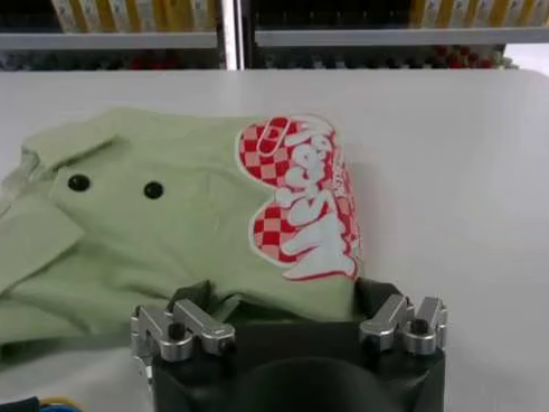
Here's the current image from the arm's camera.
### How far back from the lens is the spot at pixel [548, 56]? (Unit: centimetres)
154.8 centimetres

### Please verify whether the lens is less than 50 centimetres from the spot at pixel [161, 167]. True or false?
True

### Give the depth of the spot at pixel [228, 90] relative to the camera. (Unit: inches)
19.4 inches

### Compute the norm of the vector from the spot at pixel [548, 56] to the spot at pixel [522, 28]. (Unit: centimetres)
73.7 centimetres

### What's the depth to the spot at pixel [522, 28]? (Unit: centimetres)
100.5 centimetres

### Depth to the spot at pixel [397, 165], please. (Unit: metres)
0.350 metres

